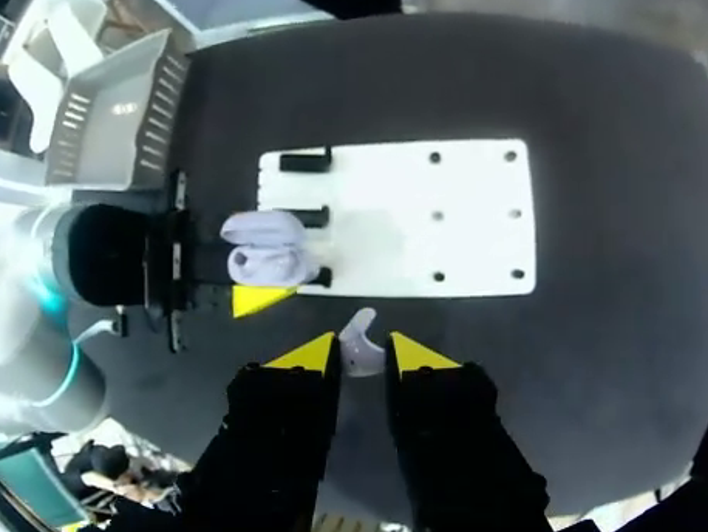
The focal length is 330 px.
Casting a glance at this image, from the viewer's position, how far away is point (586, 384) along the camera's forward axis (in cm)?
28.2

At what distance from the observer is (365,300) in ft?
1.117

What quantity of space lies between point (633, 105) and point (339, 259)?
400mm

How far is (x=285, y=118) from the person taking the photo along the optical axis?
0.355m

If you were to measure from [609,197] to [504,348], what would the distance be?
0.201 m

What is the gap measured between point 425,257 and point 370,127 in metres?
0.152

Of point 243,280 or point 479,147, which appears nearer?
point 243,280

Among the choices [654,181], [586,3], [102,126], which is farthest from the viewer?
[586,3]

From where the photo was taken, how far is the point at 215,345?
0.387 metres

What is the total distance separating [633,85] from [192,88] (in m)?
0.610

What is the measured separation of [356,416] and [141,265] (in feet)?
0.895

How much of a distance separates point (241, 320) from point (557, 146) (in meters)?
0.410

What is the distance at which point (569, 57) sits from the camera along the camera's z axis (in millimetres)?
269

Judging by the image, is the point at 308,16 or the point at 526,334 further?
the point at 308,16

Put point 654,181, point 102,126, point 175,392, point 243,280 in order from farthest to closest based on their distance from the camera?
point 102,126 → point 175,392 → point 654,181 → point 243,280

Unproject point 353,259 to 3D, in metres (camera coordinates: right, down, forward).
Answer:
(-0.001, -0.007, 0.337)

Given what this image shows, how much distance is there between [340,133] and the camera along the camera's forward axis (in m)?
0.340

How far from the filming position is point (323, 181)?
0.340 metres

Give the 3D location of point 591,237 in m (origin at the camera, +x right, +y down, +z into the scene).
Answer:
(0.248, -0.022, 0.278)

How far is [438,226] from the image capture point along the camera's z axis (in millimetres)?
315

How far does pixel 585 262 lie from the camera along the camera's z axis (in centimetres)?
28.1

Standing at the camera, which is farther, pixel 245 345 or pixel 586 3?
pixel 586 3

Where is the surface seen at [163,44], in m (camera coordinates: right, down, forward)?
(-0.275, -0.292, 0.318)
